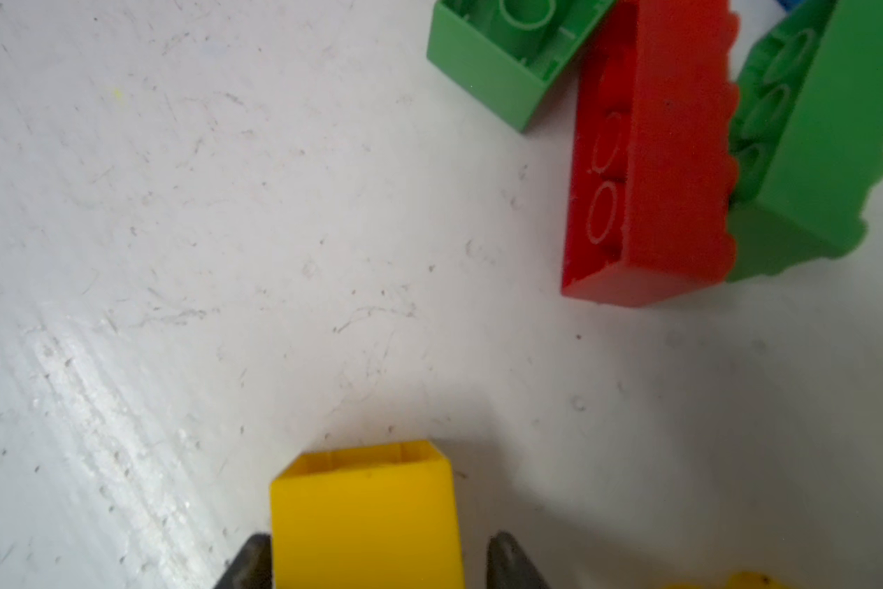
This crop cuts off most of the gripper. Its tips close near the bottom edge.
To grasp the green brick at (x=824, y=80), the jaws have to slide right.
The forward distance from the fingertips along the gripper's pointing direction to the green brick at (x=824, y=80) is 4.2 centimetres.
